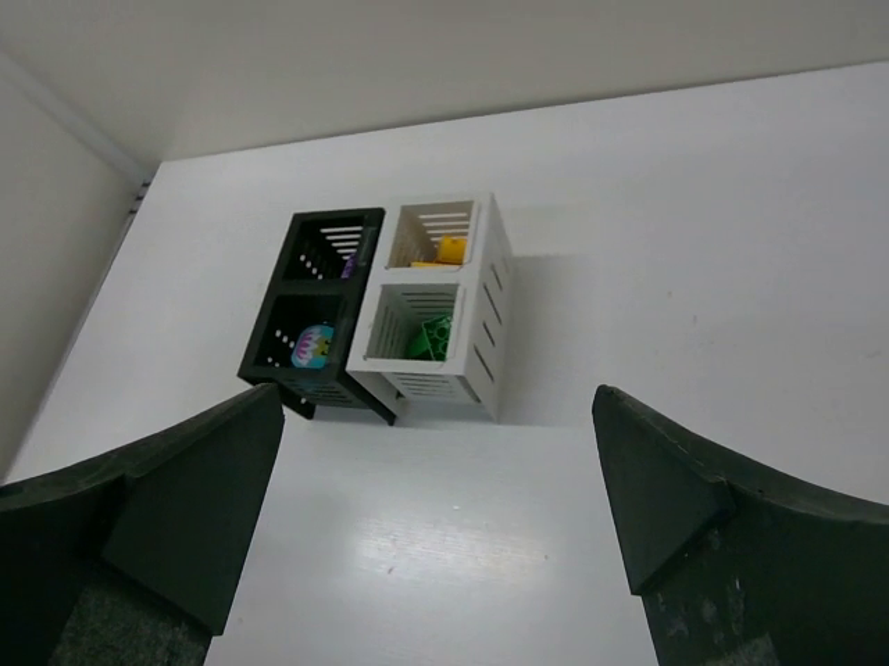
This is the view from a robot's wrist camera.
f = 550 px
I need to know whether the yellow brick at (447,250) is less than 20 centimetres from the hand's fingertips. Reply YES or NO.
NO.
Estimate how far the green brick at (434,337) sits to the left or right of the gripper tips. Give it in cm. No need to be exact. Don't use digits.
Two centimetres left.
